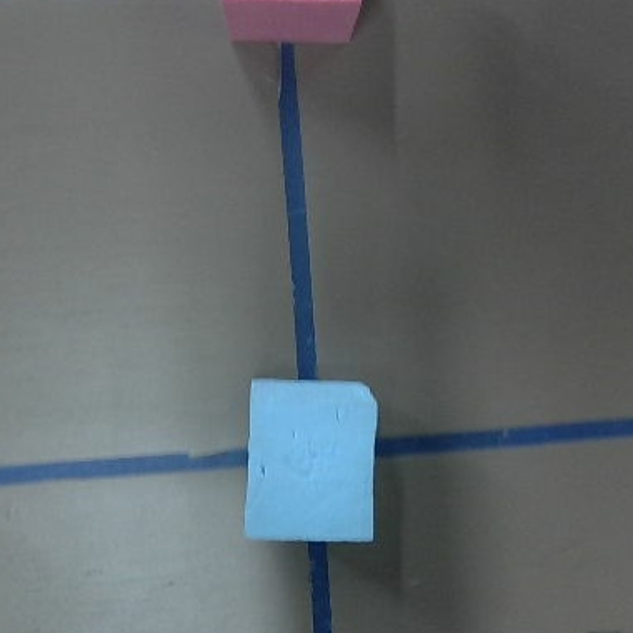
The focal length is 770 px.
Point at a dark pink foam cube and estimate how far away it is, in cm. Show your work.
Location: (269, 7)
Endpoints: (224, 9), (358, 9)
Apparent size = 358 − 224 = 134 px
Real size ≈ 5.6 cm
Distance from the camera = focal length × real size / apparent size = 770 × 5.6 / 134 = 32.2 cm
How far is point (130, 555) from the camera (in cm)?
38.7
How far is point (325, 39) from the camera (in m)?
0.345
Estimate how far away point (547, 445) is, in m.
0.380
